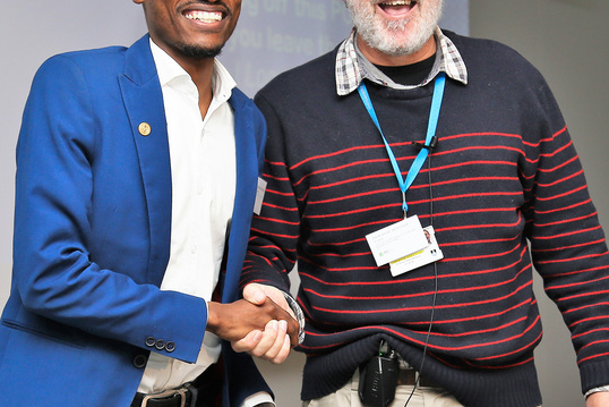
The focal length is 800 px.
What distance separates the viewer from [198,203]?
149 cm

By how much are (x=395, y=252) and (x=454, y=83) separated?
44 cm

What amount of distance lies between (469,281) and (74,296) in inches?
33.7

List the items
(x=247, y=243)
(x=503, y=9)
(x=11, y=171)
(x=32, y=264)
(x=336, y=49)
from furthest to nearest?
(x=503, y=9)
(x=11, y=171)
(x=336, y=49)
(x=247, y=243)
(x=32, y=264)

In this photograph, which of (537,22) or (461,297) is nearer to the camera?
(461,297)

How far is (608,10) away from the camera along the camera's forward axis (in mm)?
4481

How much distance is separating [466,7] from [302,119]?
2014 mm

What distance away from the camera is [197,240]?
1.49m

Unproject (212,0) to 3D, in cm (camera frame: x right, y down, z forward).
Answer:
(-17, -38, 149)

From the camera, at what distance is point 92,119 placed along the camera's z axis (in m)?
1.36

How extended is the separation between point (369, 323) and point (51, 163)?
77cm

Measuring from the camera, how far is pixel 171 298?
1343 mm

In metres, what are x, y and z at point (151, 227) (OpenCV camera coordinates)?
(-0.27, 0.04, 1.40)

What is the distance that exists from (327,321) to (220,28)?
0.67 m

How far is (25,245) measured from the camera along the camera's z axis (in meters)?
1.29

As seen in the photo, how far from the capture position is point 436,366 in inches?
67.5

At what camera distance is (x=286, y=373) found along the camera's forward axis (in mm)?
3444

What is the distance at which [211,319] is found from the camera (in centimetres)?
139

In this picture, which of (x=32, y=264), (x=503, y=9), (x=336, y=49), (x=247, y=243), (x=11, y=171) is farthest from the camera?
(x=503, y=9)

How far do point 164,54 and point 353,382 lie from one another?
2.65 feet

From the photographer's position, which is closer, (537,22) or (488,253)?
(488,253)

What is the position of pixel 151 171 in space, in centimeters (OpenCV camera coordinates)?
(-27, -6, 140)

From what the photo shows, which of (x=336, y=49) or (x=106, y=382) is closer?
(x=106, y=382)
